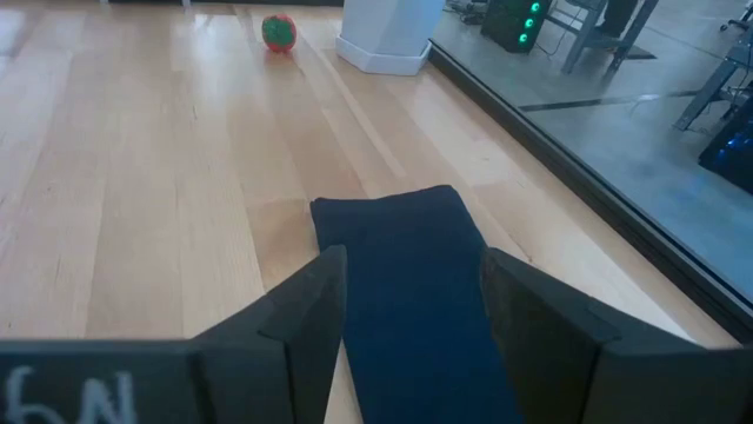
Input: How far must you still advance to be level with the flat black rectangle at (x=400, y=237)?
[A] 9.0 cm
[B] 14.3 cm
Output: B
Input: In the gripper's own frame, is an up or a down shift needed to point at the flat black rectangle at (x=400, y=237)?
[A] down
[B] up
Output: A
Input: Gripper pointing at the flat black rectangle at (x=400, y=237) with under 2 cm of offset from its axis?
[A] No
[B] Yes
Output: A
